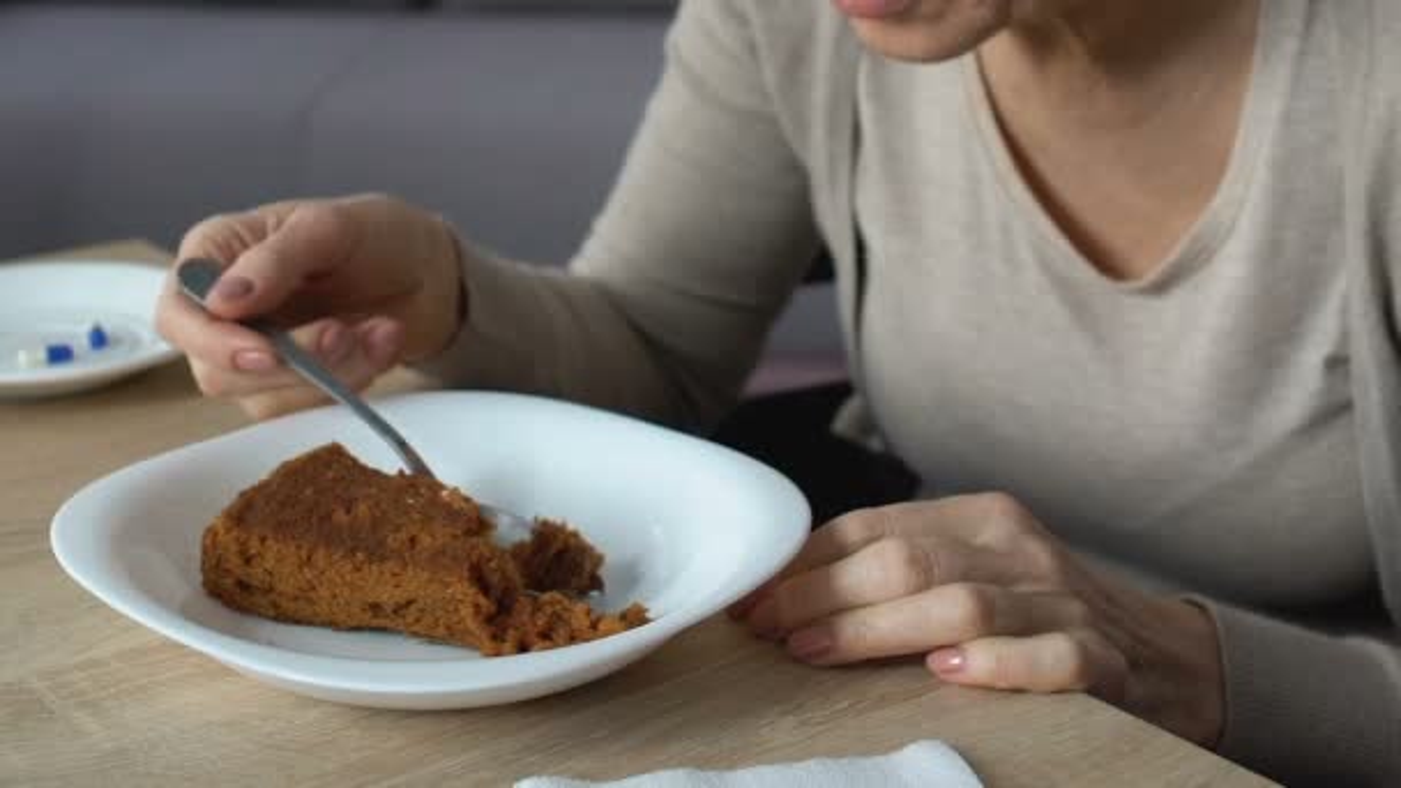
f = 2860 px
Which one is closer up, the metal spoon or the slice of carrot cake? Answer in a sentence.
From the camera's viewpoint, the closer of the metal spoon and the slice of carrot cake is the slice of carrot cake.
Need to know how long the slice of carrot cake is before moving on. (in cm) Answer in a sentence.
The physical length of the slice of carrot cake comes to roughly 12.2 centimetres.
